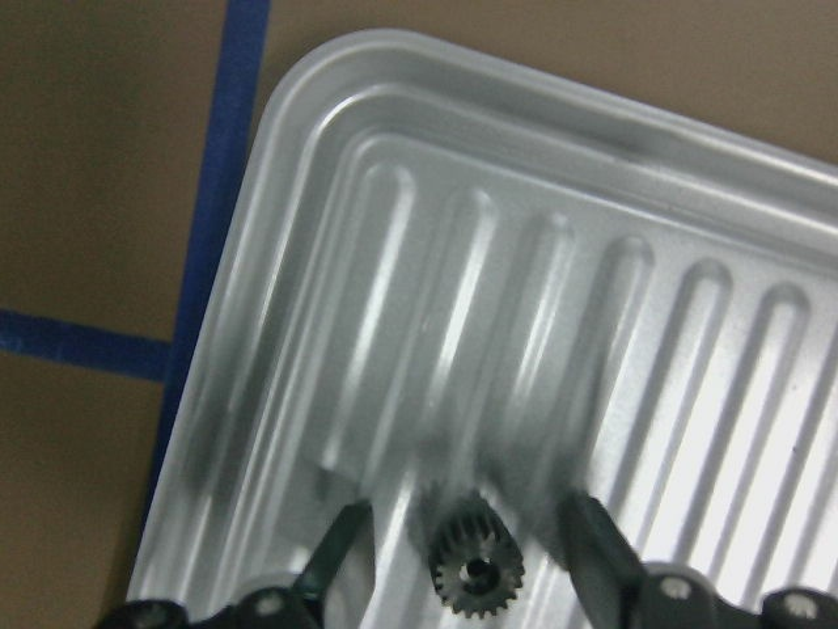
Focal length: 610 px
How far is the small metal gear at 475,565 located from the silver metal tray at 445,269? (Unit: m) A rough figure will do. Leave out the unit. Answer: 0.07
